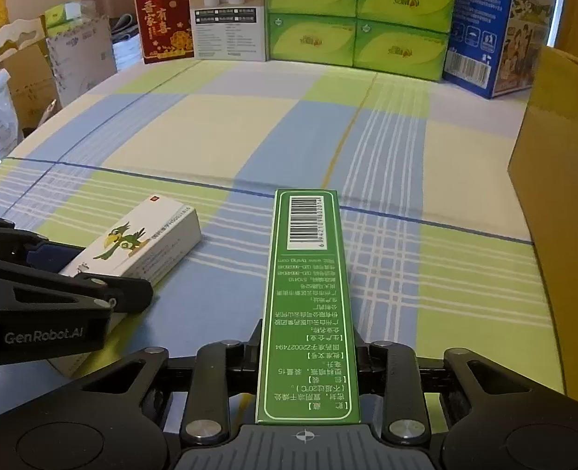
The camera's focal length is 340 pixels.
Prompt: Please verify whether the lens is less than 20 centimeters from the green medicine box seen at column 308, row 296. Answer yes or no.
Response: yes

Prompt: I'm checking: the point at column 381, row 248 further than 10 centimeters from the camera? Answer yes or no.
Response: yes

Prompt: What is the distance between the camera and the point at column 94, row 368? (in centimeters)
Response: Approximately 15.6 centimeters.

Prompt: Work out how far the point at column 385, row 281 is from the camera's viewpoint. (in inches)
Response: Its depth is about 7.8 inches.

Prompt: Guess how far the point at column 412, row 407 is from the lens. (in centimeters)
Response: Around 6.2 centimeters.

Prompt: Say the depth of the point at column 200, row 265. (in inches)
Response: I'd estimate 8.2 inches.

